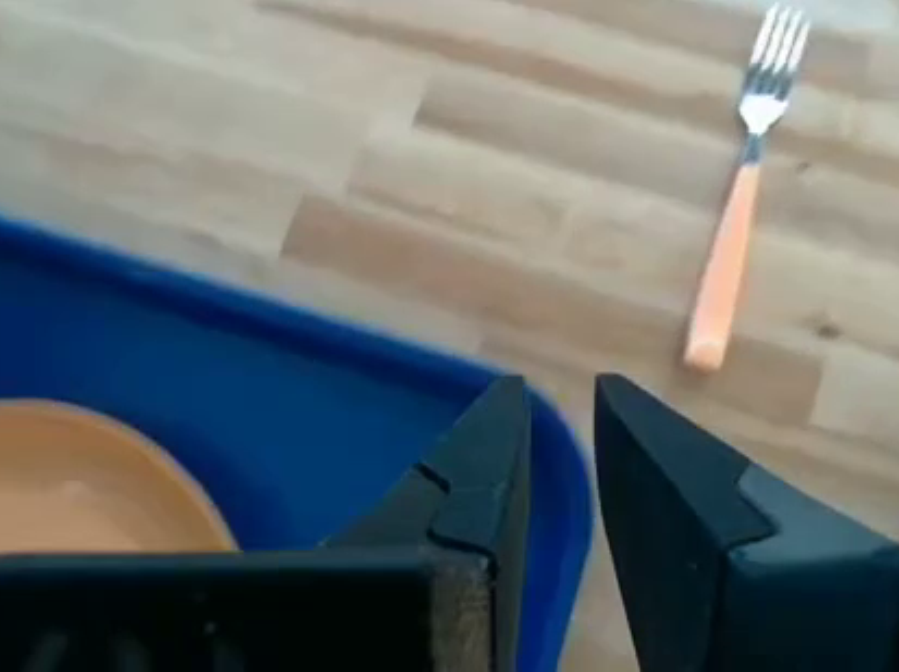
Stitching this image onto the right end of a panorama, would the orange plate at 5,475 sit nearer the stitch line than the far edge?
yes

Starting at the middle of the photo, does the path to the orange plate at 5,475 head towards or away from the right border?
away from

